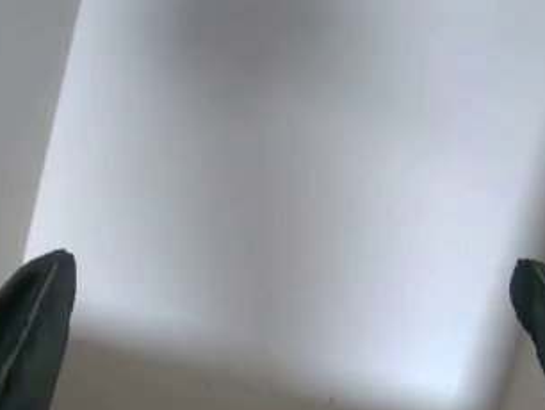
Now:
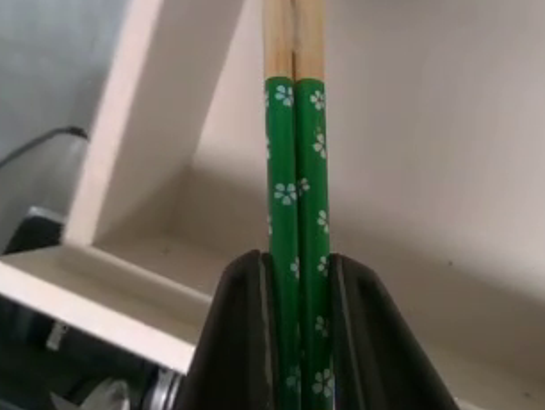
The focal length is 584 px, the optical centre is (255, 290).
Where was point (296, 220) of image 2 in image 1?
moved
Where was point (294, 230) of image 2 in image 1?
moved
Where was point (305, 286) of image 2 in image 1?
moved
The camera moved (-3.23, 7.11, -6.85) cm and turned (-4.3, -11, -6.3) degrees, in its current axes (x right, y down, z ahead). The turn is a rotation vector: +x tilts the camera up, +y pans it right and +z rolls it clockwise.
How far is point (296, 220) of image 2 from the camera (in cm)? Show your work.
Same point in image 1: it moved, so can't triangulate
Estimated depth ≈ 14.4 cm
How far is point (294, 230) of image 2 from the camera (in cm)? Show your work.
Same point in image 1: it moved, so can't triangulate
Estimated depth ≈ 14.1 cm
